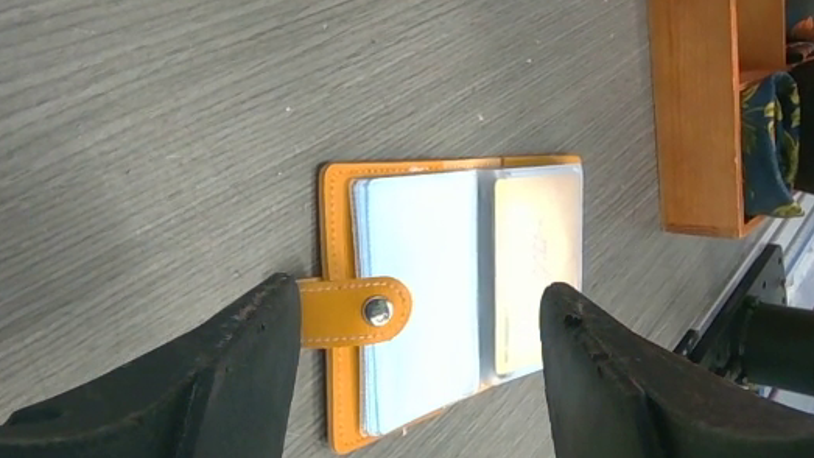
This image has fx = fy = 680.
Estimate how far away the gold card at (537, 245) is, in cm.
31.1
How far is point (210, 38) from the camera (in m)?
0.200
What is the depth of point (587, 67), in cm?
35.2
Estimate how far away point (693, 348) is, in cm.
47.7
